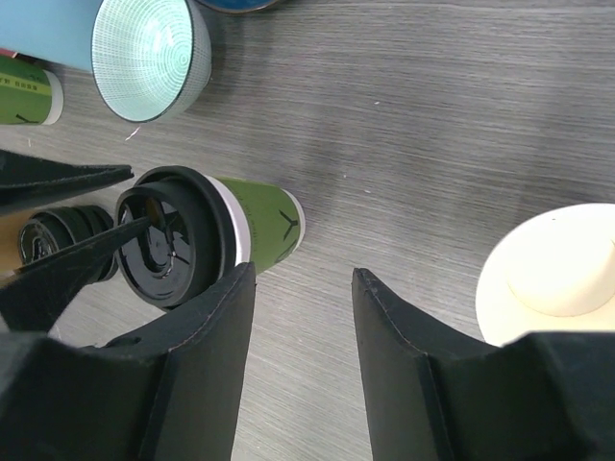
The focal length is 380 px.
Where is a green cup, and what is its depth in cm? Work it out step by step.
Location: (31, 90)
Opposite edges: (31, 64), (31, 123)
Apparent span = 123 - 64 = 59 px
True span: about 6.1 cm
Depth = focal length * true span / apparent span = 380 * 6.1 / 59 = 39.3 cm
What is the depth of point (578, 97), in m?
0.219
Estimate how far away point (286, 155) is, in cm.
30.9
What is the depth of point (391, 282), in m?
0.283
